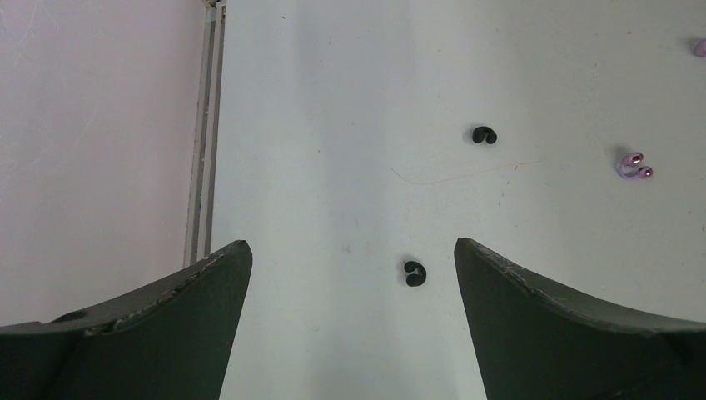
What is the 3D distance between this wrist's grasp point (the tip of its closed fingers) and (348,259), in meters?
0.256

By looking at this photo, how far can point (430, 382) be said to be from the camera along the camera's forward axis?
0.349 metres

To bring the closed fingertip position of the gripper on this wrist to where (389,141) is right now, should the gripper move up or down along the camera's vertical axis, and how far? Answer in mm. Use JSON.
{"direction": "up", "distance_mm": 91}

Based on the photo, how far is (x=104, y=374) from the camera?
0.212 ft

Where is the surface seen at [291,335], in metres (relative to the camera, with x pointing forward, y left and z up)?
(0.389, 0.070, -0.147)

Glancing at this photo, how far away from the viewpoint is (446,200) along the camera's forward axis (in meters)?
0.399

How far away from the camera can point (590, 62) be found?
1.350 ft

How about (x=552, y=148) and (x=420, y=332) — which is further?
(x=552, y=148)

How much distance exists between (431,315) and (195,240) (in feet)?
1.048

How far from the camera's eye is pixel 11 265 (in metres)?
0.290

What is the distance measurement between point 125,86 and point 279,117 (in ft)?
0.601

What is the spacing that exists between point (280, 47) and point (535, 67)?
33.8 cm

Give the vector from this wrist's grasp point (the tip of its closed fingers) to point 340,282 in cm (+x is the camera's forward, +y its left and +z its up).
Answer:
(24.6, 1.5, -7.2)

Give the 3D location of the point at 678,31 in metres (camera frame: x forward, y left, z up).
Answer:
(0.402, -0.365, 0.191)

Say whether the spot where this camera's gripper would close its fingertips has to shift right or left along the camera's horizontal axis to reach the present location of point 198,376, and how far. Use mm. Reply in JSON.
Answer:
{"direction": "left", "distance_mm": 43}

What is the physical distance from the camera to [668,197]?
0.354 meters

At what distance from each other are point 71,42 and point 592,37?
0.574 metres

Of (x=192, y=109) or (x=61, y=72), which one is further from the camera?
(x=192, y=109)

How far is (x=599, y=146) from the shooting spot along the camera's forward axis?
15.05 inches

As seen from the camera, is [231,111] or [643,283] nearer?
[643,283]

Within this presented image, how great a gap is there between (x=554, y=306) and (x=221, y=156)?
1.523 feet

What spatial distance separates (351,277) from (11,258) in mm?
299

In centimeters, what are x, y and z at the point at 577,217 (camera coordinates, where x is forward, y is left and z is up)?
(36.6, -22.8, -1.7)

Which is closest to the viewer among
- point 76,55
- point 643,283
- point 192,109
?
point 643,283

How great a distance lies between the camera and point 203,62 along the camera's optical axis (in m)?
0.566

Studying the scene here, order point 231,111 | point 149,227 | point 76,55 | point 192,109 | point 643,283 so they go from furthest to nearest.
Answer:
point 192,109
point 231,111
point 149,227
point 76,55
point 643,283

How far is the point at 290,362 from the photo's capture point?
38.0 centimetres
